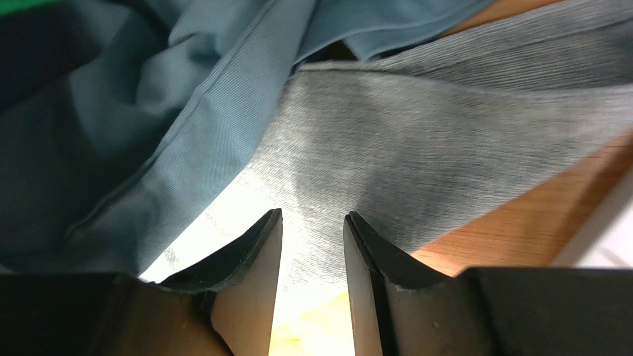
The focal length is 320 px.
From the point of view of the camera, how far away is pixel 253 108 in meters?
0.122

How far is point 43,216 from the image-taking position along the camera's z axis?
14.8cm

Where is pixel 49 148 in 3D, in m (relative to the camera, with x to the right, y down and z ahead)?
(-0.127, -0.014, 0.152)

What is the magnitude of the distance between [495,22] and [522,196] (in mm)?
57

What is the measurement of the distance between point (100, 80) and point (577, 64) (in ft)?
0.606

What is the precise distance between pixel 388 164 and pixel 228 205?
4.65 inches

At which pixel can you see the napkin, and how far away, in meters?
(445,125), 0.112 meters

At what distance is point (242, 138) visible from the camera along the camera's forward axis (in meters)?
0.129

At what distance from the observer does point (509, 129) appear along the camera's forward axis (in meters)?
0.101

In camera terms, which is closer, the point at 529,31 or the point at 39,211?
the point at 529,31

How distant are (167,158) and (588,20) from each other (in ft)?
0.467

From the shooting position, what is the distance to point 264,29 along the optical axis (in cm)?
10.6

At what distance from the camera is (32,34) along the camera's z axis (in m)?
0.157

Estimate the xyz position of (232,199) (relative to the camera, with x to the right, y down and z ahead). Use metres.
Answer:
(-0.051, 0.014, 0.202)

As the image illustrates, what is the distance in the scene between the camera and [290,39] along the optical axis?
0.108 meters

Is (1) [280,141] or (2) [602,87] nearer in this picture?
(2) [602,87]

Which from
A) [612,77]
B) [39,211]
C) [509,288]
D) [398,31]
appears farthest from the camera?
[39,211]

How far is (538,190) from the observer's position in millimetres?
104
